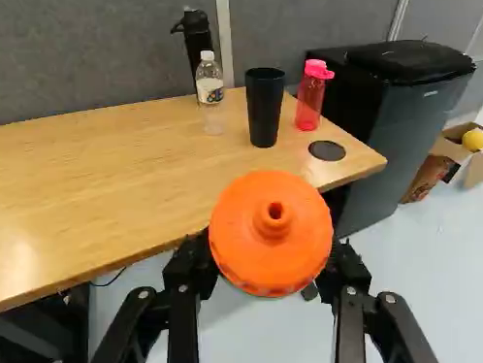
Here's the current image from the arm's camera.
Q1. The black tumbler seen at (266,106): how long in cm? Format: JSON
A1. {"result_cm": 18.0}

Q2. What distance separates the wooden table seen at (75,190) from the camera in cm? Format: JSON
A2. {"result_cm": 45.5}

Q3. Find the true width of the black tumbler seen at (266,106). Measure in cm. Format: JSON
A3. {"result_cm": 7.3}

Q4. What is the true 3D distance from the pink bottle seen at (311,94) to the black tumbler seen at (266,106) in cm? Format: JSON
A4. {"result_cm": 14.9}

